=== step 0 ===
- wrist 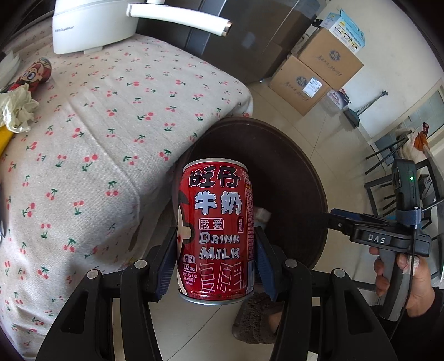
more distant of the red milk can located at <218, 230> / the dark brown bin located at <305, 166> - the dark brown bin
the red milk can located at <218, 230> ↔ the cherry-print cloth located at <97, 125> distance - 15.6 centimetres
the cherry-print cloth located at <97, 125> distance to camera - 13.3 centimetres
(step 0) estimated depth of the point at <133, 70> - 18.9 centimetres
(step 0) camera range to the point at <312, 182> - 28.3 centimetres
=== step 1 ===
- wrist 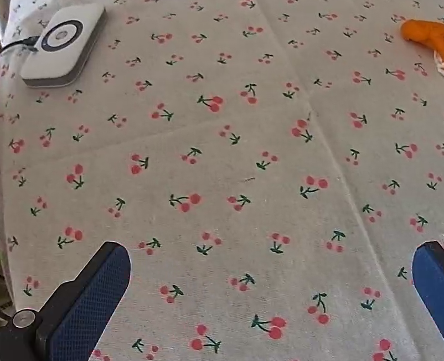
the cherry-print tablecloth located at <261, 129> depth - 22.1 centimetres
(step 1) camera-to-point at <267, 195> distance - 20.0 centimetres
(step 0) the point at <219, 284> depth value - 7.9 centimetres
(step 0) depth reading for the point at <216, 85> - 23.0 centimetres
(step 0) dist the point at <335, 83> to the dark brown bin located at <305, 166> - 92.8 centimetres
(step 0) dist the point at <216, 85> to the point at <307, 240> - 29.7 centimetres
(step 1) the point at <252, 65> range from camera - 24.7 centimetres
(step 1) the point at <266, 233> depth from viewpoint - 19.0 centimetres
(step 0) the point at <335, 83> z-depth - 71.2 centimetres
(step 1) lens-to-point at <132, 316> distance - 17.2 centimetres
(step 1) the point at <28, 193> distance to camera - 20.8 centimetres
